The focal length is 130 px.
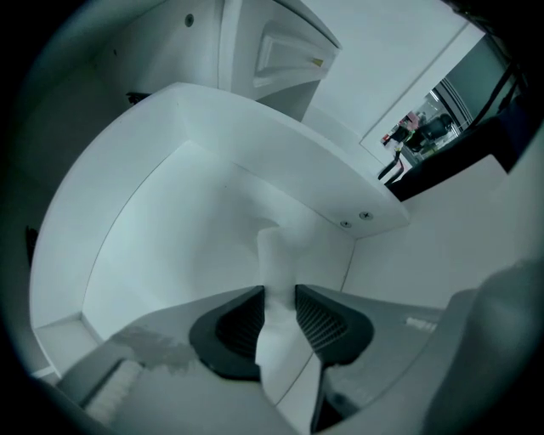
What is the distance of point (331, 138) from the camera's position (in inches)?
32.37

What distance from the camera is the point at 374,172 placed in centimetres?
86.4

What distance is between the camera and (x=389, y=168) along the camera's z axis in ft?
2.48

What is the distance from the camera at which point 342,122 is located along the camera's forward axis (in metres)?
0.69

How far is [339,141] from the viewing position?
2.663 ft

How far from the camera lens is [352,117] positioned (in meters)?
0.63

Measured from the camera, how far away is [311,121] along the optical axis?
78.3 cm

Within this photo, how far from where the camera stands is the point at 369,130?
63.8cm

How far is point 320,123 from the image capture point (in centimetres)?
76.4

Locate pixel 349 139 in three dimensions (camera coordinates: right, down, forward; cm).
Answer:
(52.9, -57.7, 76.3)
